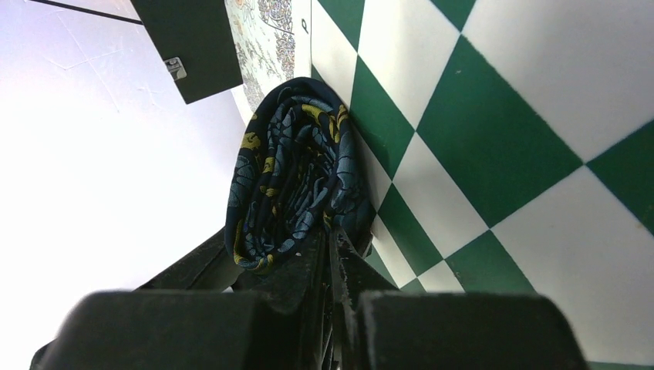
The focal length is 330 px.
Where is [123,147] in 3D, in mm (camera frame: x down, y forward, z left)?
(-85, 684, 427)

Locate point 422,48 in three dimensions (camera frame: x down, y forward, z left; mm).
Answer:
(-37, 87, -24)

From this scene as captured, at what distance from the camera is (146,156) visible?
27.89 inches

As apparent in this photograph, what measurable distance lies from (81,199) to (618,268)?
84.9 centimetres

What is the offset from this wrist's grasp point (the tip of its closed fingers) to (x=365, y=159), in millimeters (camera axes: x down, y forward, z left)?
(-32, 9, -18)

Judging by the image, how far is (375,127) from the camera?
13.3cm

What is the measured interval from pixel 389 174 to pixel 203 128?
0.678 m

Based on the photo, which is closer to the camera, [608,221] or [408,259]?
[608,221]

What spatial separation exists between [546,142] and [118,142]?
779 millimetres

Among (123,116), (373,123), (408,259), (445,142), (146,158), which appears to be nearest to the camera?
(445,142)

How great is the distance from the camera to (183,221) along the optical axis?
80.1cm

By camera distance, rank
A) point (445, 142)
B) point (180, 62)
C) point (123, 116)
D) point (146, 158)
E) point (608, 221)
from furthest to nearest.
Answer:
point (146, 158)
point (123, 116)
point (180, 62)
point (445, 142)
point (608, 221)

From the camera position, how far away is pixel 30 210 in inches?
25.93

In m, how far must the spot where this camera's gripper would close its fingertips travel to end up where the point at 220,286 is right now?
0.063

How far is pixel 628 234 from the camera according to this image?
0.058m

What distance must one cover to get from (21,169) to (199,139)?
1.066ft

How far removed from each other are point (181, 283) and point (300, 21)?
0.132 meters

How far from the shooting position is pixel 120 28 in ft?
1.979

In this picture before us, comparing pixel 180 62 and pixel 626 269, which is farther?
pixel 180 62

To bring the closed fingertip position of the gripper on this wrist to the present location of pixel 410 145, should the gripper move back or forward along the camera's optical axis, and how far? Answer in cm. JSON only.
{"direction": "back", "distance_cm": 3.5}

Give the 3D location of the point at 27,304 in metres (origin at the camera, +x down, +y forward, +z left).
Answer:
(0.256, 0.727, 0.667)

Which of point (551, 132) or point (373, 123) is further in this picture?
point (373, 123)

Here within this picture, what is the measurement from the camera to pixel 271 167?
160 mm

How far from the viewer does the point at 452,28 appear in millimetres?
75

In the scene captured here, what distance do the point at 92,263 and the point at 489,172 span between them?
35.45 inches

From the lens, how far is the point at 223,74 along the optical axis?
1.302 ft

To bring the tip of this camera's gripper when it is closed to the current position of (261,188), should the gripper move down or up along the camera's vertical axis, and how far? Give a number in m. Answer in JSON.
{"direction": "up", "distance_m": 0.018}
